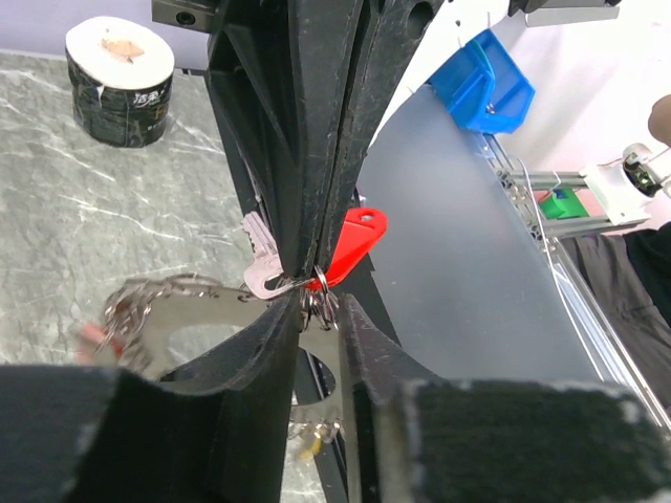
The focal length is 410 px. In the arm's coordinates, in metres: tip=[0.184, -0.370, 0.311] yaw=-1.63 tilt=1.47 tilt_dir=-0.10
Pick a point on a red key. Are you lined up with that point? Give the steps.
Red key: pixel (351, 239)
Going straight down, the gripper lands at: (205, 434)
Gap right in the picture ≈ 0.008 m
Gap up in the picture ≈ 0.021 m
Picture right, in the arm's axes = (cos(yaw), sin(yaw)) = (cos(-1.63), sin(-1.63)) = (-0.059, -0.998)
Picture up, in the arm's axes = (-sin(yaw), cos(yaw)) = (0.998, -0.059)
Move = gap right × picture right + gap up × picture up = 0.008 × (-0.059, -0.998) + 0.021 × (0.998, -0.059) = (0.020, -0.009) m
Target = tip + move = (0.184, -0.370) + (0.020, -0.009) = (0.204, -0.379) m
Length of the move = √(0.020² + (-0.009)²) = 0.022 m
Lined up (within 0.02 m)? 0.022 ≥ 0.02, so no
